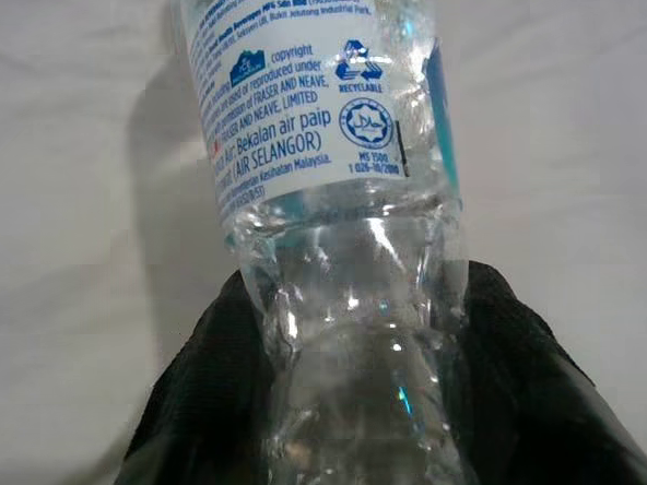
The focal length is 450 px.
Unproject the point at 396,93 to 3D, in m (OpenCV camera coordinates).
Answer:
(0.012, -0.026, 0.077)

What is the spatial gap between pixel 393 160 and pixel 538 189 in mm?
85

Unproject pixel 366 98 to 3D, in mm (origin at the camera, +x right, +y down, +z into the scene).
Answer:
(7, -24, 75)

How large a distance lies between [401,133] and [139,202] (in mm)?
82

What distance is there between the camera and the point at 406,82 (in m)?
0.08

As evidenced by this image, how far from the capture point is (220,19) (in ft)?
0.26

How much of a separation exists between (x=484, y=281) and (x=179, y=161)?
91 millimetres

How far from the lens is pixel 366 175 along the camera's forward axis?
72 millimetres

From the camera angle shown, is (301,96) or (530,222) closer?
(301,96)

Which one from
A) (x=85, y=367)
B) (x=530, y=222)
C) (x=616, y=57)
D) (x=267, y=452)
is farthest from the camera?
(x=616, y=57)

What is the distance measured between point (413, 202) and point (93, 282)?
0.09m

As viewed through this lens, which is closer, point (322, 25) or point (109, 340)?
point (322, 25)

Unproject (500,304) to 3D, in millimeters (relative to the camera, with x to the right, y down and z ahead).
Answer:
(28, 10, 71)

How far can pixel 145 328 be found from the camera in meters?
0.11

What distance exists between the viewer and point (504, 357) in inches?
2.53

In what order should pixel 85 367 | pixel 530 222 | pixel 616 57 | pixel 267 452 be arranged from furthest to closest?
pixel 616 57 > pixel 530 222 > pixel 85 367 > pixel 267 452

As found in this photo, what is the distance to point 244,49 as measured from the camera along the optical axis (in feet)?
0.25

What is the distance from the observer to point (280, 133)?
7.3cm

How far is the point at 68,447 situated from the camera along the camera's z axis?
10.5 centimetres

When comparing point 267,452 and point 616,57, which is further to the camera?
point 616,57

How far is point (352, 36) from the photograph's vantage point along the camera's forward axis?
3.01 inches

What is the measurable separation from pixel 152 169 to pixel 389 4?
0.08 m
